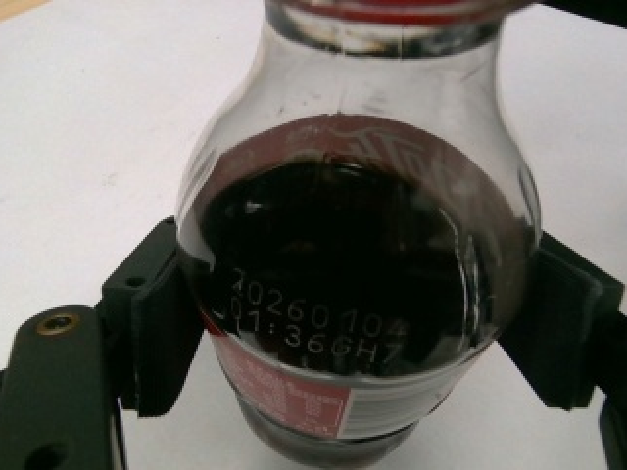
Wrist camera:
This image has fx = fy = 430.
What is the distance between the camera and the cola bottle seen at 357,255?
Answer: It's roughly 6.7 cm from the lens.
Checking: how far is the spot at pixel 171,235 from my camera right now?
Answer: I'd say 9.5 cm.
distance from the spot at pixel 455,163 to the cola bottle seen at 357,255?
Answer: Just about 2.2 cm.
